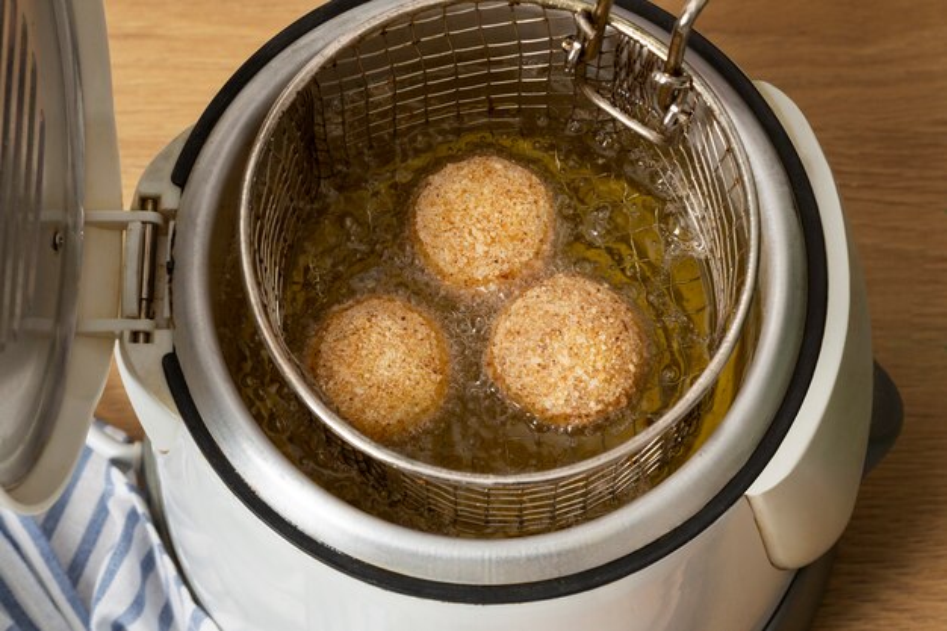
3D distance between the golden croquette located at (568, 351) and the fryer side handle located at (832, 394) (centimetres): 9.8
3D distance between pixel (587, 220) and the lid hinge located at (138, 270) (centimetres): 19.3
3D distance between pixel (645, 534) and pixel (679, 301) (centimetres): 14.8
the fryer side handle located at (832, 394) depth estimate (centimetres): 62.1
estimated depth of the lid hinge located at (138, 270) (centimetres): 62.2
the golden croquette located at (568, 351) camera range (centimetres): 67.1
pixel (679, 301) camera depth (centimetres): 72.4
